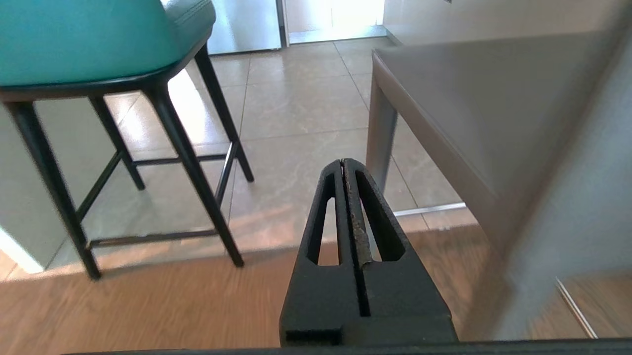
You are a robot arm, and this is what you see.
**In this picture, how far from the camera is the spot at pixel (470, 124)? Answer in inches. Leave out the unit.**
12.7

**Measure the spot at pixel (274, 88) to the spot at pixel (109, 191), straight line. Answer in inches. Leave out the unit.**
38.9

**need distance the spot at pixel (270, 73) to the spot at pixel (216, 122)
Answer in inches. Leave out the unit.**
23.8

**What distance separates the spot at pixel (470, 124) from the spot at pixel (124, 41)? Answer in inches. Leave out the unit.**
20.1

